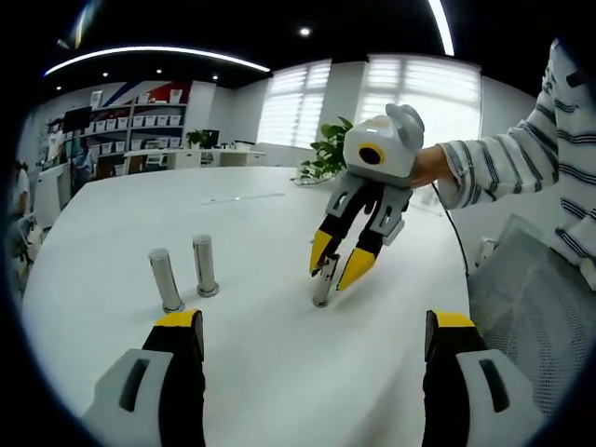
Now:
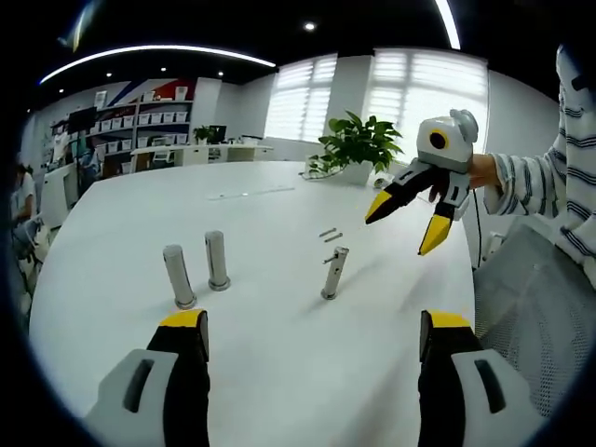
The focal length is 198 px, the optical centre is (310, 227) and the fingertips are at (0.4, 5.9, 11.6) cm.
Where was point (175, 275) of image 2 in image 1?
[162, 280]
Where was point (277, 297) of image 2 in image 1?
[267, 304]
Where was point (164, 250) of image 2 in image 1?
[150, 254]
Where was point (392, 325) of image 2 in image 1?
[387, 332]
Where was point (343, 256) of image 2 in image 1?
[333, 262]
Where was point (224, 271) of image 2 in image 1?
[212, 277]
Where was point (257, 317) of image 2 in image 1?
[247, 323]
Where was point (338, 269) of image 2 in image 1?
[329, 276]
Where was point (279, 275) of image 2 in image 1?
[269, 281]
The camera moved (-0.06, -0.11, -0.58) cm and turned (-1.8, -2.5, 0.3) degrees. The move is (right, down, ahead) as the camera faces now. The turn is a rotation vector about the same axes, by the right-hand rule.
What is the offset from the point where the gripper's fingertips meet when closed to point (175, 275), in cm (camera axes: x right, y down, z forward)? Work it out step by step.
Match in image 1: (162, 280)
Lens distortion: too large to triangulate
Depth ≈ 14.4 cm
Right of the camera ≈ -12.3 cm
Down from the camera ≈ 4.3 cm
From the fingertips = (right, down, depth) - fingertips = (-12.3, 4.3, 14.4) - (0.4, 5.9, 11.6) = (-12.7, -1.6, 2.8) cm
Is that point where the fingertips would close? no
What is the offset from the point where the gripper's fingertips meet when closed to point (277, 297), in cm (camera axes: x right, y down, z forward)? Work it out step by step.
Match in image 1: (267, 304)
Lens distortion: small
With the camera's turn undone = (267, 304) rotated by (1.8, 2.5, -0.3) degrees = (277, 297)
Disparity in x = 277 - 277 = 0 px, too small to triangulate
Depth ≈ 20.6 cm
Right of the camera ≈ -3.6 cm
Down from the camera ≈ 7.7 cm
From the fingertips = (right, down, depth) - fingertips = (-3.6, 7.7, 20.6) - (0.4, 5.9, 11.6) = (-4.0, 1.8, 9.0) cm
Is that point where the fingertips would close? no
